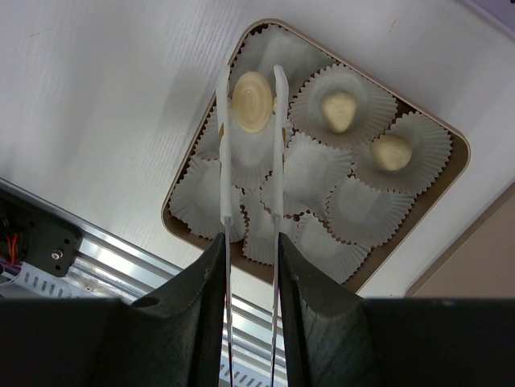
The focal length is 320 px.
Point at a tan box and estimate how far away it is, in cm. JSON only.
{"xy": [460, 155], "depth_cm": 23.1}
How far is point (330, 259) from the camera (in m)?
0.306
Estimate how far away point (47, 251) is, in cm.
34.6
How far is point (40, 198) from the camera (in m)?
0.333
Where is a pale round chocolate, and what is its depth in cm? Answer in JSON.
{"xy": [253, 100], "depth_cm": 18.1}
